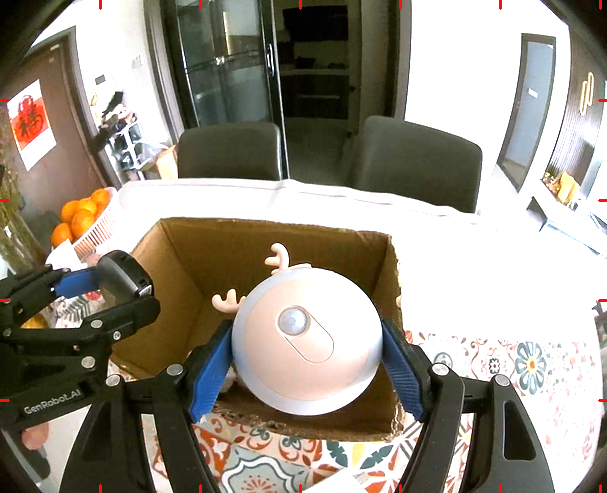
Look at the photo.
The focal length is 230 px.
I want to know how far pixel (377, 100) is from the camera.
1102 millimetres from the camera.
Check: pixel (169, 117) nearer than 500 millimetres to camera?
Nope
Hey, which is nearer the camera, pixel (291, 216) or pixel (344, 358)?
Pixel (344, 358) sits closer.
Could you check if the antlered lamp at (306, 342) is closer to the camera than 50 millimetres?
Nope
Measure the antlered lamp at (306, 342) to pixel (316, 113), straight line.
The distance is about 3245 millimetres.
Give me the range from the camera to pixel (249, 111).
Roughly 1259 millimetres from the viewpoint.
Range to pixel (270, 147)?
It's about 521 millimetres away.
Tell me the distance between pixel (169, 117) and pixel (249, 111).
Best guess: 623 millimetres.
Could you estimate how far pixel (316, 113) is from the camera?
I'd say 2650 millimetres.
